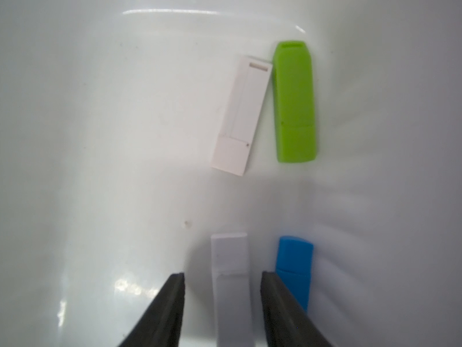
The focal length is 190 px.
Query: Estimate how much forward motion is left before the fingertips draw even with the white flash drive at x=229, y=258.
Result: Approximately 1.1 centimeters.
